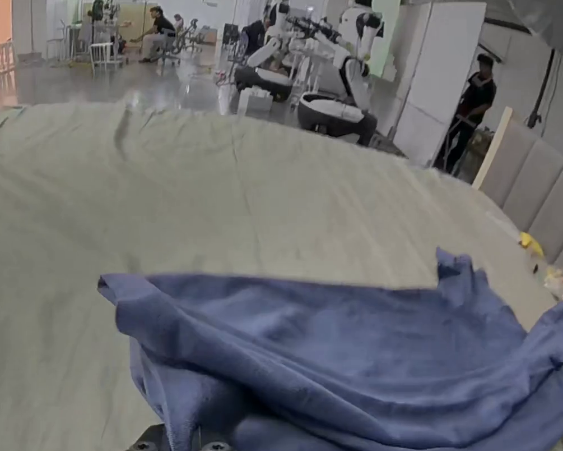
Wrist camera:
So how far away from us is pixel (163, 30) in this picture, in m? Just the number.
4.937
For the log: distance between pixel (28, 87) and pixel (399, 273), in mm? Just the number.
4606
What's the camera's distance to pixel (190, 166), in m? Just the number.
0.565
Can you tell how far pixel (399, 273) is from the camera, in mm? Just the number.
483
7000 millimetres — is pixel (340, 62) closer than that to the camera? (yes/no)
yes
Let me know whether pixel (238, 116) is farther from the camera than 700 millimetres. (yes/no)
yes
